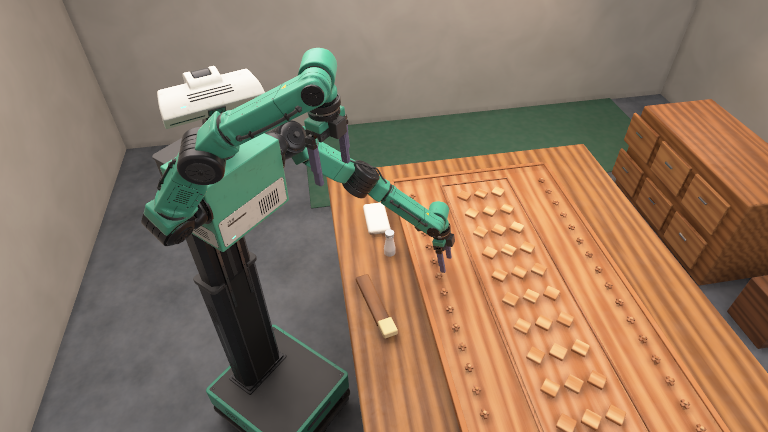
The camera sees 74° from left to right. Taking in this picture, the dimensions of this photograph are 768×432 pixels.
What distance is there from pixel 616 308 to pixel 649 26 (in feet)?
9.618

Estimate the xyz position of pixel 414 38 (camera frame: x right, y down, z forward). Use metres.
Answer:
(0.211, -1.227, 3.505)

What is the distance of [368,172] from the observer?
148.6 cm

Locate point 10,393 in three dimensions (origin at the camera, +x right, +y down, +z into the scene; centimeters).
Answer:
(-152.5, 72.5, 207.1)

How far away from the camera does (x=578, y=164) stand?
233.1 cm

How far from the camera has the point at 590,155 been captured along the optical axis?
238.1 centimetres

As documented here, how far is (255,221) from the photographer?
134.8cm

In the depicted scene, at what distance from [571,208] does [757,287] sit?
43.54 inches

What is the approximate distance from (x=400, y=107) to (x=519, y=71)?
936 mm

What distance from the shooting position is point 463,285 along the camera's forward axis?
1.779 m

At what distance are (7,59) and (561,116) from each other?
11.504 ft

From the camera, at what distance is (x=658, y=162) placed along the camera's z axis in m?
2.878

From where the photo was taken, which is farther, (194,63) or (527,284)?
(194,63)

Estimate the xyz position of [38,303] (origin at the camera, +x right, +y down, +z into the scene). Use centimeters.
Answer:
(-159.9, 40.5, 234.7)

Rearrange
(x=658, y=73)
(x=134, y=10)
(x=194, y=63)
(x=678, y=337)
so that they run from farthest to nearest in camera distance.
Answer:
(x=658, y=73)
(x=194, y=63)
(x=134, y=10)
(x=678, y=337)

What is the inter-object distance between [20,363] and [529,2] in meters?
3.547

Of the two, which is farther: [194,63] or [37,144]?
[194,63]

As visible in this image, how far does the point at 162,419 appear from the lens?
7.238 ft

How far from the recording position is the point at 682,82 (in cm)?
393.9

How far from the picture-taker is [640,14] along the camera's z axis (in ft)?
12.075

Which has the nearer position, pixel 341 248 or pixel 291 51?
pixel 341 248

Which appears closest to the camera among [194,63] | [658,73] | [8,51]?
[8,51]

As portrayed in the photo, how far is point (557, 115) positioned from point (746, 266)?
5.746 feet
